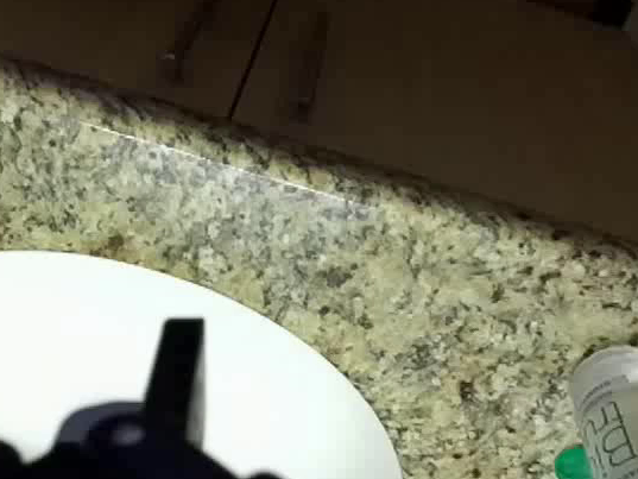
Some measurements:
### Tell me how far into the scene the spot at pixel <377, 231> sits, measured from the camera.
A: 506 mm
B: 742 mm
A

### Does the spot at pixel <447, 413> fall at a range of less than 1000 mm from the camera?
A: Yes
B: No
A

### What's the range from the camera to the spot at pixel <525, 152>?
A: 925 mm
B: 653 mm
B

